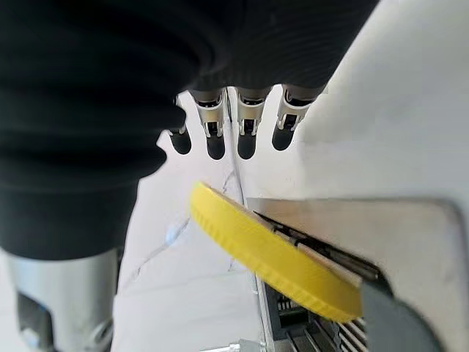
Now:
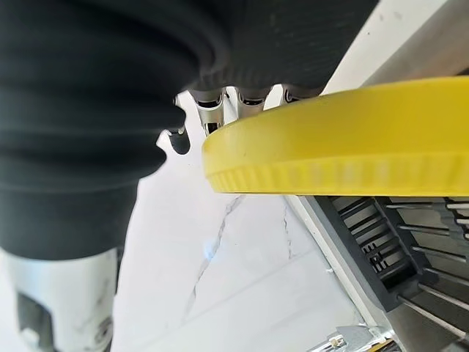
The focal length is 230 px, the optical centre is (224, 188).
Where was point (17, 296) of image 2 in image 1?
on the gripper
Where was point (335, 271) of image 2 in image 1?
[259, 294]
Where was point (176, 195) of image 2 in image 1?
[155, 182]
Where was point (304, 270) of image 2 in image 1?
[235, 285]
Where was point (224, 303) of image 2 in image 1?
[160, 286]
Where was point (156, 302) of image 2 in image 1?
hidden
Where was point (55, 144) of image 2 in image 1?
on the gripper
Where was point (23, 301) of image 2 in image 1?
on the gripper
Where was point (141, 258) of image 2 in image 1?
hidden
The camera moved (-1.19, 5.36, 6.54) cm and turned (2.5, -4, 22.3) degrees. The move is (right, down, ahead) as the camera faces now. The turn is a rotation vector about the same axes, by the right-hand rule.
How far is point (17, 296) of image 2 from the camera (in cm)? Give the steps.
Same point in image 1: it moves with the camera, so can't triangulate
Depth ≈ 6.0 cm
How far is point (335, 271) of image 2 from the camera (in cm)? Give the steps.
Same point in image 1: (259, 294)
Lens distortion: small
Without the rotation = (259, 294) rotated by (-2.5, 4, -22.3) degrees = (317, 283)
Parallax in x = 317 - 335 = -18 px
Pixels from centre = 317 - 224 = 93 px
Depth = (focal length * move right - pixels from centre * move ahead) / parallax = (230 * (-1.19) - 93 * 6.54) / (-18) = (-273.7 - 608.22) / (-18) = -881.92 / (-18) = 49.0 cm
